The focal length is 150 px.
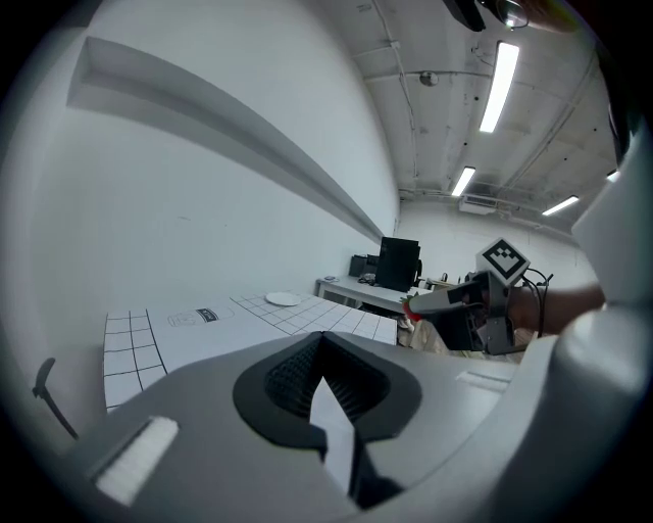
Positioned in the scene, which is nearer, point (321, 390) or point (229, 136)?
point (321, 390)

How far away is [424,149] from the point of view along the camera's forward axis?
2178 millimetres

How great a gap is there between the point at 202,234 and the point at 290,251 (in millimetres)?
506

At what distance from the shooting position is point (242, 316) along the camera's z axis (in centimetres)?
43.7

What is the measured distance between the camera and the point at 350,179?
1.11 meters

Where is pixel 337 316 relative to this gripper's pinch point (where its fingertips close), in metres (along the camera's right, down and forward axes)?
(0.040, 0.169, 0.470)

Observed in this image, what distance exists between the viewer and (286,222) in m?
0.86

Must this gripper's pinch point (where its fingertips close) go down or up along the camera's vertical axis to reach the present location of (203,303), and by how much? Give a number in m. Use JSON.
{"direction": "down", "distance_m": 0.099}

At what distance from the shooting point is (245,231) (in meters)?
0.66

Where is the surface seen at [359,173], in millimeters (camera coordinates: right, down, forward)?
(307, -765, 1249)

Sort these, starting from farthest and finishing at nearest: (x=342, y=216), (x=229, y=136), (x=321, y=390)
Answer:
1. (x=342, y=216)
2. (x=229, y=136)
3. (x=321, y=390)

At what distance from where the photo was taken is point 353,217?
5.386 ft

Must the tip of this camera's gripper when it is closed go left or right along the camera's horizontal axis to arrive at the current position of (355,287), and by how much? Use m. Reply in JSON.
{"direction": "right", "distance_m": 0.235}

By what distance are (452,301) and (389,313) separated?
1.87 metres

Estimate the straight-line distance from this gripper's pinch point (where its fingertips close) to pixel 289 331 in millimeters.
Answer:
355

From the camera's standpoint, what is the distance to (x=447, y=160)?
2247mm

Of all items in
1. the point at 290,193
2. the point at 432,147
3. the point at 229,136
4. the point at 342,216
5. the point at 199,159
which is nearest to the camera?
the point at 199,159

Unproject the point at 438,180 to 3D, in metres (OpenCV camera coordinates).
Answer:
(2.692, -1.881, 2.950)

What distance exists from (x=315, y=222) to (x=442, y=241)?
4282mm

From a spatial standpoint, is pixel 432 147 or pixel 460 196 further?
pixel 460 196

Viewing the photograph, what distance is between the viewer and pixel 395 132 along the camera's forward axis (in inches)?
73.32

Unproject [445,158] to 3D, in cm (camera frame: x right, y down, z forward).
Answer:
(232.7, -194.4, 221.5)

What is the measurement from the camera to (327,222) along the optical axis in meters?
1.22

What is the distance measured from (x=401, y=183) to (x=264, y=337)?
412.1cm

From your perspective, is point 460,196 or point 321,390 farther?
point 460,196

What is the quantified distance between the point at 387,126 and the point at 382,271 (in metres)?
2.17

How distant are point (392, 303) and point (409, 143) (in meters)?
2.63
